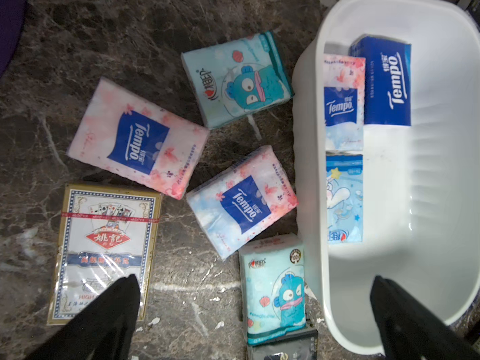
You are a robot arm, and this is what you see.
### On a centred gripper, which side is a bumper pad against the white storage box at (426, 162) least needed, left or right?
left

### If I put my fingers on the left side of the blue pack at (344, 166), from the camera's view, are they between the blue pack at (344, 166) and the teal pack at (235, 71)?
yes

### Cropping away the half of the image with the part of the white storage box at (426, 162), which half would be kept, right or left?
left

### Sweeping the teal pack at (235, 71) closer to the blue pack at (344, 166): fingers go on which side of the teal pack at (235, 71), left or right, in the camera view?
left

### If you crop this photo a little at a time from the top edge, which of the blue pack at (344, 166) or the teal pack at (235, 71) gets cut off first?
the teal pack

